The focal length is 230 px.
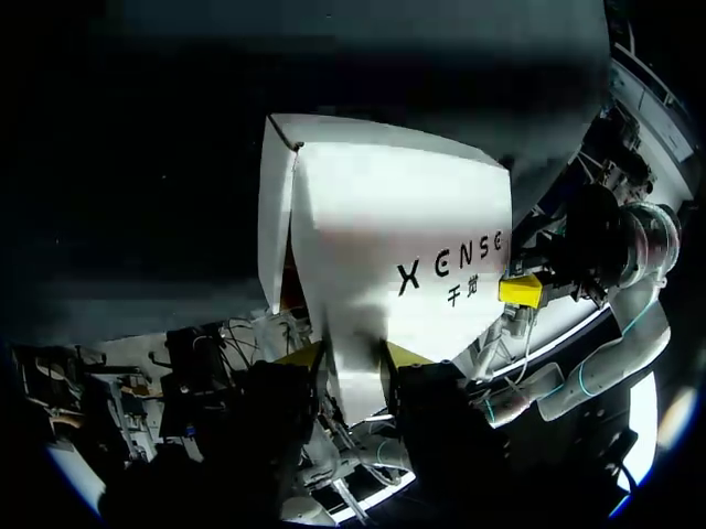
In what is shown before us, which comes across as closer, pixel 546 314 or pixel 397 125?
pixel 397 125

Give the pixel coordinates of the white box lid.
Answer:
(407, 230)

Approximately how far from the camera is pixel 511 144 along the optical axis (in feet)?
0.697

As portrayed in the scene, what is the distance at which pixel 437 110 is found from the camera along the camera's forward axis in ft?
0.454

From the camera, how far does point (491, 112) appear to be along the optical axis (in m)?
0.158

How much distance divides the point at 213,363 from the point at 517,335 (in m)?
1.862

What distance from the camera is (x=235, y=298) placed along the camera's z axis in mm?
206

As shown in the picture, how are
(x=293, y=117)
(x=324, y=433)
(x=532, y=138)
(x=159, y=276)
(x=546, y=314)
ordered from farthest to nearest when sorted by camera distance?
(x=546, y=314) > (x=324, y=433) > (x=532, y=138) > (x=159, y=276) > (x=293, y=117)

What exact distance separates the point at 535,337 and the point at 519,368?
41.82 inches

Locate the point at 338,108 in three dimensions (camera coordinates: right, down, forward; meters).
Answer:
(-0.009, -0.085, 0.111)

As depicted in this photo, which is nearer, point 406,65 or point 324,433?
point 406,65

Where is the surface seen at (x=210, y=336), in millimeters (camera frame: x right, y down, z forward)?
(-737, 398, 975)

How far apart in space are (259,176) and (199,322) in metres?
0.184

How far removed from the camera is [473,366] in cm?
127.0

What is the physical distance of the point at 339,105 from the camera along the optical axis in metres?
0.110

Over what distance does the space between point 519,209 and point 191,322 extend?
634mm

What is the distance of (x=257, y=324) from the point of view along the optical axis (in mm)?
1014

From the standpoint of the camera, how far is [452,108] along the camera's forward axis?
0.462ft
